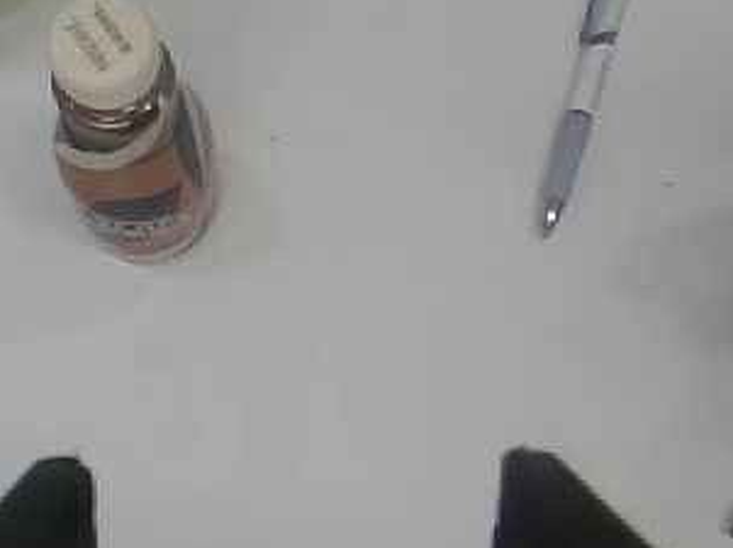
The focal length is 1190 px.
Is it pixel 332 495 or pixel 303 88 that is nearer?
pixel 332 495

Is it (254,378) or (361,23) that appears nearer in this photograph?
(254,378)

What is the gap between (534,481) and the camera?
0.372 feet

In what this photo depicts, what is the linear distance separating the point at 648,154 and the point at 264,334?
180 mm

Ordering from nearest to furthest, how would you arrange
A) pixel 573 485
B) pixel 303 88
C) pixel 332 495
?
pixel 573 485
pixel 332 495
pixel 303 88

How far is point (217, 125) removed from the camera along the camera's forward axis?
50.4 cm

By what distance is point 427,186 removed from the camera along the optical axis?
0.506 meters

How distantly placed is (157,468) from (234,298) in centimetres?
7.5

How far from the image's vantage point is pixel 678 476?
48.8 centimetres

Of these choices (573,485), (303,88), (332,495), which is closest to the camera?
(573,485)

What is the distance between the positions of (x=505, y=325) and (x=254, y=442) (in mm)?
112

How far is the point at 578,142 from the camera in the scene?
0.505 meters

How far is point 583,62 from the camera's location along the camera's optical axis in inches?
20.33

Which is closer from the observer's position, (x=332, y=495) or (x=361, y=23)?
(x=332, y=495)

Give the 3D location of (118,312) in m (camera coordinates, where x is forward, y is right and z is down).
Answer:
(0.482, -0.101, 0.016)

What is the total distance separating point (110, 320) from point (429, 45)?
7.13 inches

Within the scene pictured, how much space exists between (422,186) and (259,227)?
71 mm

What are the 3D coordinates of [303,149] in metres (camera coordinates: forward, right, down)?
(0.505, -0.027, -0.053)

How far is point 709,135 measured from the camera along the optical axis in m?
0.521

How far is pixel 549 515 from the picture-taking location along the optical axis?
105 mm

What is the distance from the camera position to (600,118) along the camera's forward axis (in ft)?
1.701

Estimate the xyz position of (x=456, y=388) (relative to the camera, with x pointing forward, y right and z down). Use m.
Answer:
(0.488, 0.036, 0.046)

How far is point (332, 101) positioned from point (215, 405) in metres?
0.139
